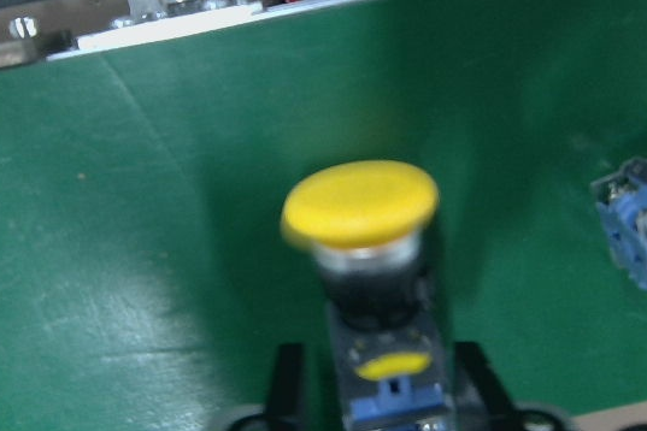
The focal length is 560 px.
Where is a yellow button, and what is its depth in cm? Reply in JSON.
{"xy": [360, 204], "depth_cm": 14.0}
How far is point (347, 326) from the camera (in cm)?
14.7
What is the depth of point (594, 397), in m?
0.187
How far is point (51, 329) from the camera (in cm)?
16.4
